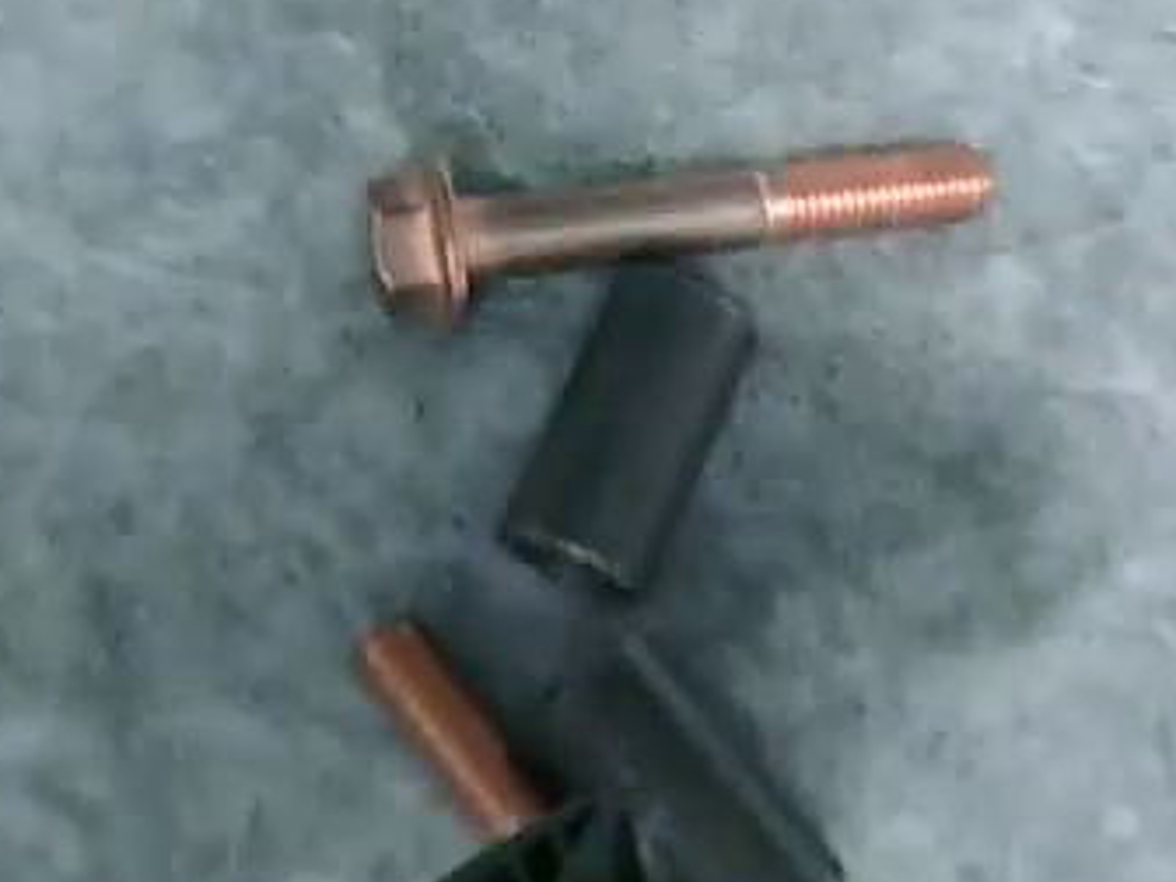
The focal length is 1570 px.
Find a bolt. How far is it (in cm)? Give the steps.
Pixel: (666, 215)
Endpoints: (369, 246), (980, 213)
Span in pixels = sqrt((980 - 369)^2 + (246 - 213)^2) = 612 px
Physical span ≈ 7.3 cm
Distance = focal length * physical span / span in pixels = 1570 * 7.3 / 612 = 18.7 cm
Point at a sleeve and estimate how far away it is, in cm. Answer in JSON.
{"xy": [628, 425], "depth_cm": 17.1}
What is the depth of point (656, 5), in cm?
19.8
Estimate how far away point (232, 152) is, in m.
0.18
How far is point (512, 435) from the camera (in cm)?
18.1
